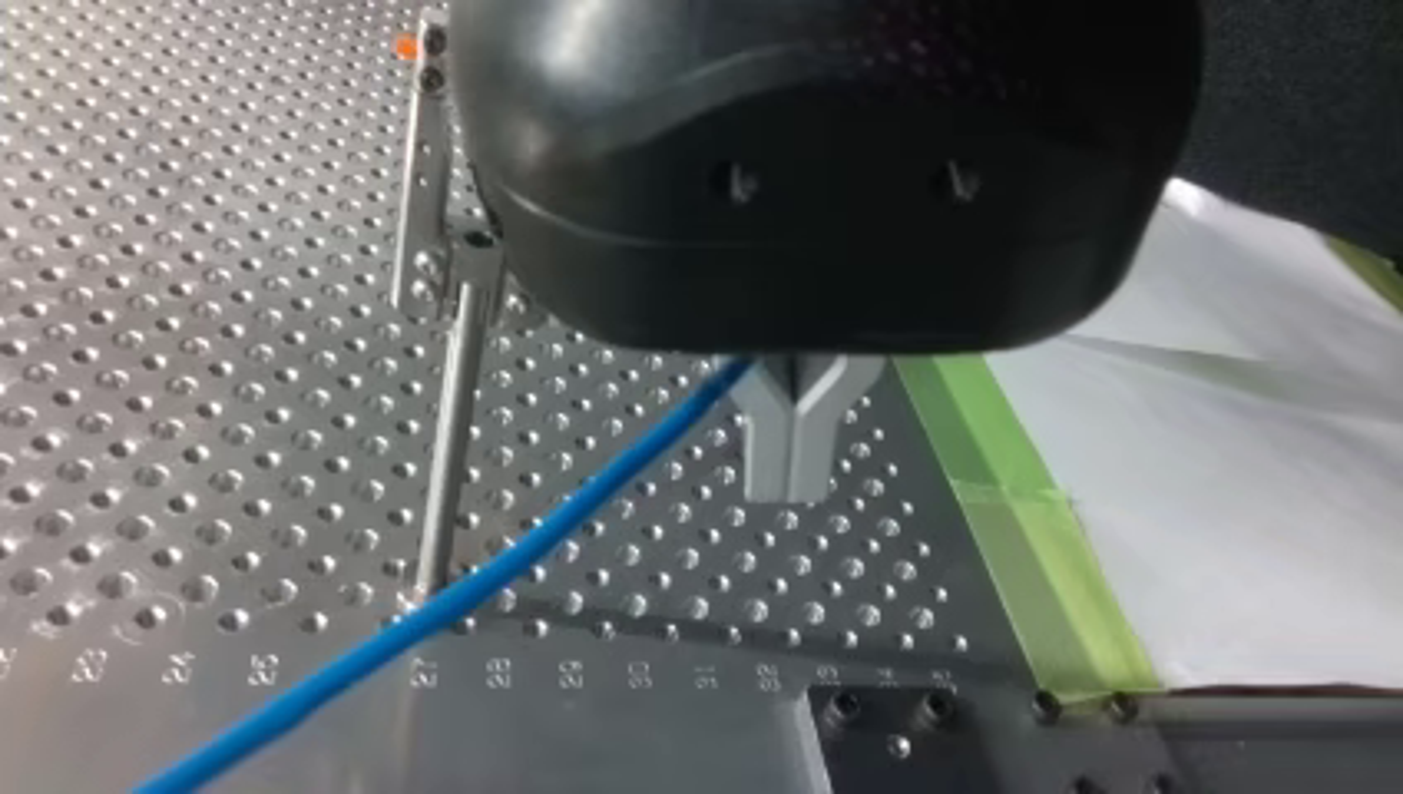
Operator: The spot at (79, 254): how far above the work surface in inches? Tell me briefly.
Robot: It's 0.0 in up.
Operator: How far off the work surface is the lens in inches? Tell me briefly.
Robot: It's 9.6 in up.
